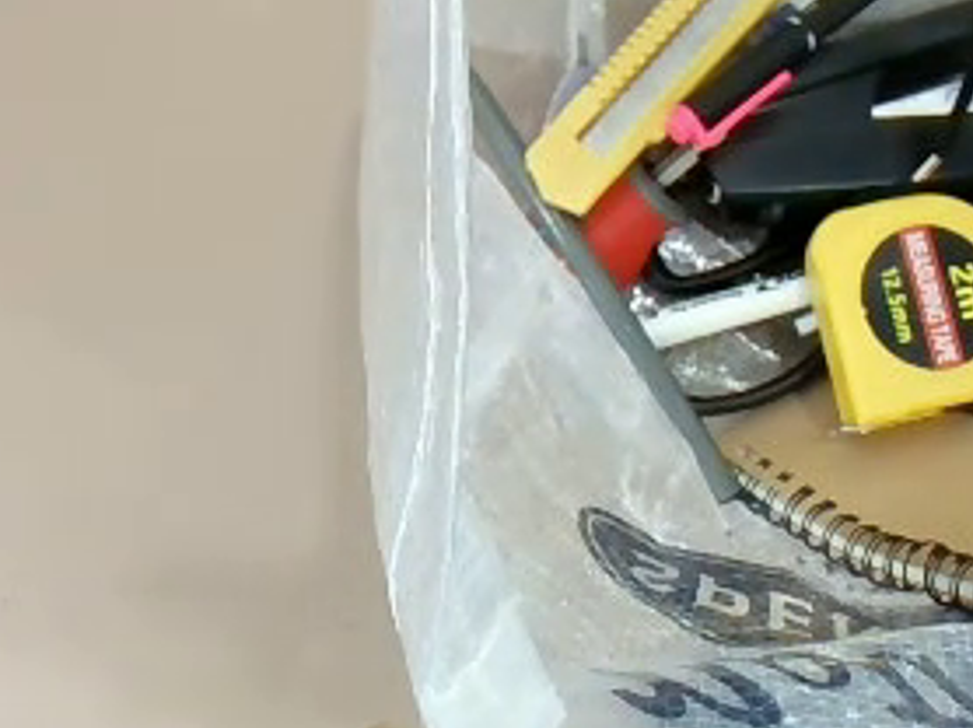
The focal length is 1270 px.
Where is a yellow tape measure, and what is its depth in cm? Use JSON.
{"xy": [922, 292], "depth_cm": 31.6}
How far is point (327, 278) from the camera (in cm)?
37.3
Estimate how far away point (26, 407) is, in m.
0.378
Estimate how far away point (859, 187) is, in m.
0.324
